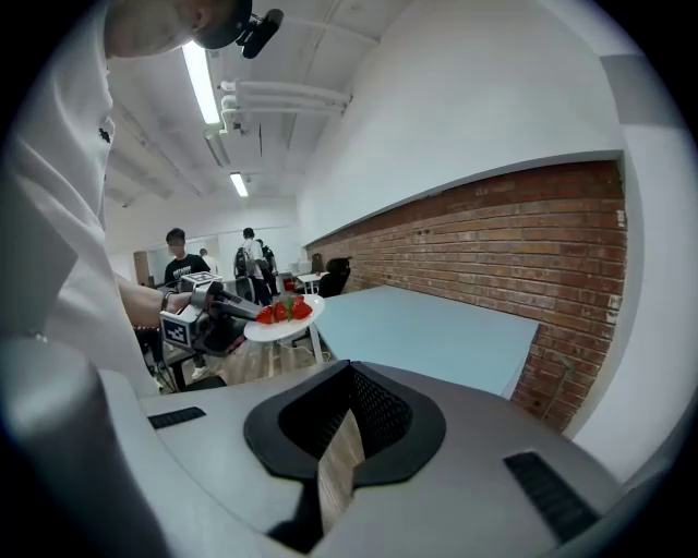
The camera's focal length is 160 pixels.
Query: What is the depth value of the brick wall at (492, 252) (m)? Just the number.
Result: 0.70
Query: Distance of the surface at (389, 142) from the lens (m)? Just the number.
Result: 1.02
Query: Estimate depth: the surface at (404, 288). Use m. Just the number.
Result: 1.35
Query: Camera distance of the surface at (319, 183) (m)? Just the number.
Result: 2.56
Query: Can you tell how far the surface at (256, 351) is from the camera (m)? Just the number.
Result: 1.84
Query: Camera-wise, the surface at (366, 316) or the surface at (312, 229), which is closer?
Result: surface at (366, 316)
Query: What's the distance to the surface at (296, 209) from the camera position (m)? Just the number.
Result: 4.58
